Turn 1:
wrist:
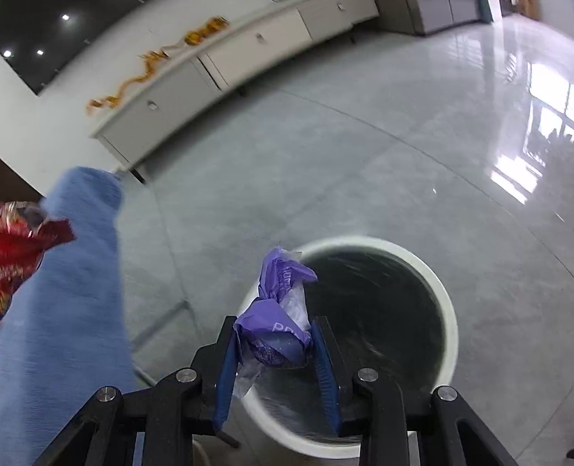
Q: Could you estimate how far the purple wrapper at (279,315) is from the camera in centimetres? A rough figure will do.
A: 11 centimetres
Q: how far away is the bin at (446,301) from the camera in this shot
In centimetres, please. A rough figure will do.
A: 24 centimetres
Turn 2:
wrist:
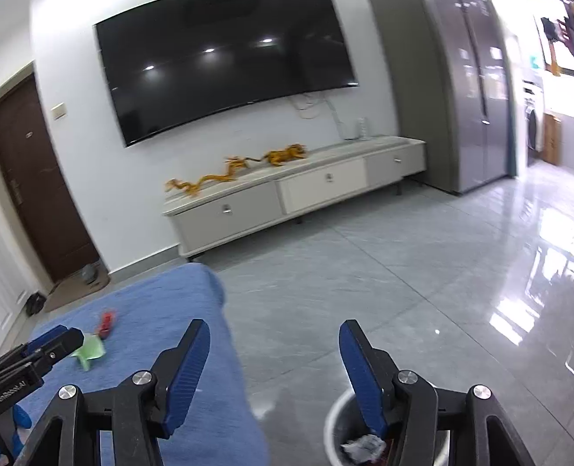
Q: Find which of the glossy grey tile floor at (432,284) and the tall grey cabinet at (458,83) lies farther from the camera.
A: the tall grey cabinet
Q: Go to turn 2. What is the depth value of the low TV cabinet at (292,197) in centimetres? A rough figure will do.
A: 160 centimetres
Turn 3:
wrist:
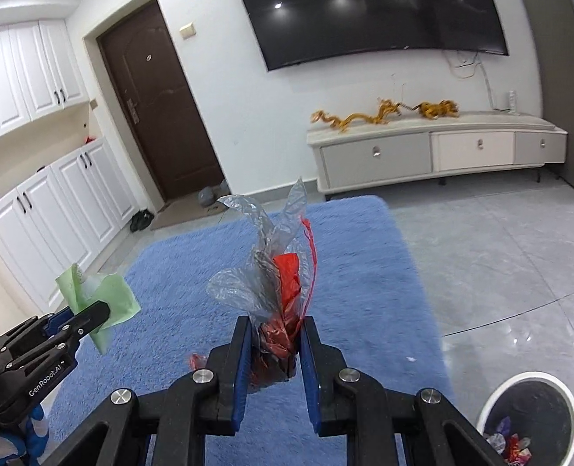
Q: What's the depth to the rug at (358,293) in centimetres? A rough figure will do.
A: 33 centimetres
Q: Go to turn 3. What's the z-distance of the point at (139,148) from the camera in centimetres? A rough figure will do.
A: 228 centimetres
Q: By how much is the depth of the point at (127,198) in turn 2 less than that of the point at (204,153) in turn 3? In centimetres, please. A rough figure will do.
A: 78 centimetres
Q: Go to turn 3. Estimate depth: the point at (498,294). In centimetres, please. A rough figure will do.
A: 73 centimetres
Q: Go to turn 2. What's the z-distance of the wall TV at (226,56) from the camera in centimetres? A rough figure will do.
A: 134 centimetres
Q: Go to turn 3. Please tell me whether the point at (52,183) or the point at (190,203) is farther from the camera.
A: the point at (190,203)
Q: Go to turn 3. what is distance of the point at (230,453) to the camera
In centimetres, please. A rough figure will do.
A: 19 centimetres
